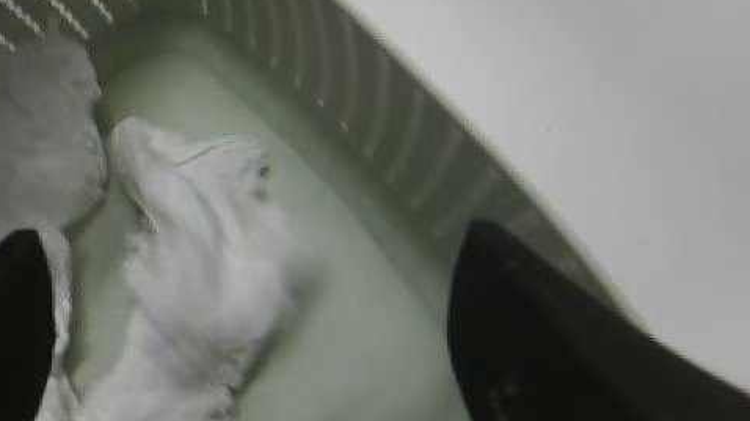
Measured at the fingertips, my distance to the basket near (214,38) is 21cm.
